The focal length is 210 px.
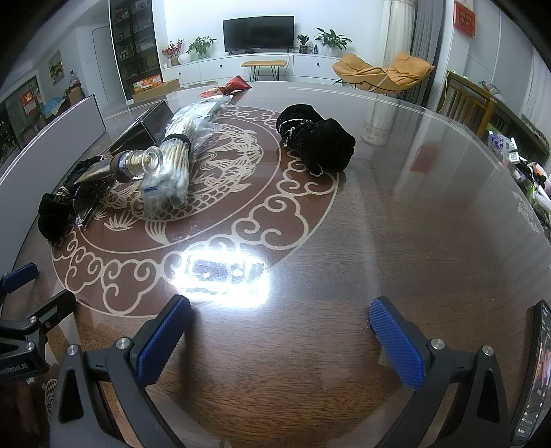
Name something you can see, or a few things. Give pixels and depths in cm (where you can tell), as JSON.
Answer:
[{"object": "cotton swabs", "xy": [172, 176], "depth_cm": 14.3}, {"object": "phone", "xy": [537, 372]}, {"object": "red packet", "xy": [227, 88], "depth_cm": 33.2}]

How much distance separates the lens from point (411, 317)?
0.357 feet

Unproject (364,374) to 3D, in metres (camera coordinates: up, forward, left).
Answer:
(-0.076, 0.092, -0.048)

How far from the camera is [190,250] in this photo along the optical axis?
0.14m

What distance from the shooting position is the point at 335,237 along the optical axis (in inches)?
5.73

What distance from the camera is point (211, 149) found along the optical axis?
217 mm

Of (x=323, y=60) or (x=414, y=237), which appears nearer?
(x=414, y=237)

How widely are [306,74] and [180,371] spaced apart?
9.772 ft

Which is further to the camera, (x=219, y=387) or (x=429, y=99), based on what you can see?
(x=429, y=99)

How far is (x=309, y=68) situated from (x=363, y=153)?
275.2cm

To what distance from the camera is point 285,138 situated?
0.20 meters

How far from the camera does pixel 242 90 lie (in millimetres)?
369

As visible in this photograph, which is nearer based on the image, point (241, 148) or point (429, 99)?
point (241, 148)

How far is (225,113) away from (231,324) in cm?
30.1

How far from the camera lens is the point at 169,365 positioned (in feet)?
0.31

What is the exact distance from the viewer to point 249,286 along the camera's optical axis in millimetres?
125

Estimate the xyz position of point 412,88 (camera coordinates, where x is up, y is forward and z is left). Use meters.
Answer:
(1.672, 1.589, -1.516)

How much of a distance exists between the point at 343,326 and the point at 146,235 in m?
0.16
